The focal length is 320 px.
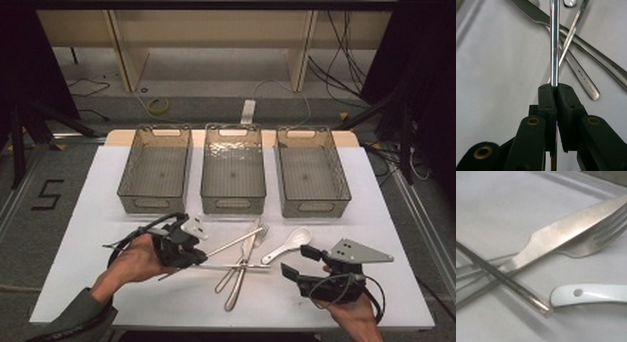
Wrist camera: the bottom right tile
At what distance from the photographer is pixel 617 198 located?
0.27 metres

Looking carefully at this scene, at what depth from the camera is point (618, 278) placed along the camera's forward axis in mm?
227

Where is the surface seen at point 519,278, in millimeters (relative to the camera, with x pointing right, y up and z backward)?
(-17, -16, -237)

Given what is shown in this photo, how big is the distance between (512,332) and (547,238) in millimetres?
79

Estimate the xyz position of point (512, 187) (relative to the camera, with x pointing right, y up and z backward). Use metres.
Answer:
(-0.030, 0.069, -0.313)

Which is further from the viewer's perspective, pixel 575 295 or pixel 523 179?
pixel 523 179

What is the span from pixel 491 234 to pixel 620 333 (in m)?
0.13

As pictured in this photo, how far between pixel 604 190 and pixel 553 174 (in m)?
0.06

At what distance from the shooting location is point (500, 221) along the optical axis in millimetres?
282

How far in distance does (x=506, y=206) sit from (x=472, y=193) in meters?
0.05

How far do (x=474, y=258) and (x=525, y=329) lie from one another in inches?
3.07

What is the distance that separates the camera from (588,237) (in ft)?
0.82

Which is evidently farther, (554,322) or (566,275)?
(566,275)

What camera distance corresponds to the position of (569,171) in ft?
1.04

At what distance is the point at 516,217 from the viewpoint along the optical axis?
0.28 m

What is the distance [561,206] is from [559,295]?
3.79 inches

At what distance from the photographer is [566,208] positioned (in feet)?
0.93

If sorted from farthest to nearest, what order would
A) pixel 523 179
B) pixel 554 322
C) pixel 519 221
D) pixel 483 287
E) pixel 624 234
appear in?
pixel 523 179, pixel 519 221, pixel 624 234, pixel 483 287, pixel 554 322

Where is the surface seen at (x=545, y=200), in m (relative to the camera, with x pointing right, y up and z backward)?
(0.004, 0.052, -0.292)

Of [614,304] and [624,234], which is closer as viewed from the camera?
[614,304]

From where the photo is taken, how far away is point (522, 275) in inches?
9.39

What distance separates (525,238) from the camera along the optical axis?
0.26m

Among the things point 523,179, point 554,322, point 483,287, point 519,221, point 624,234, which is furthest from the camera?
point 523,179
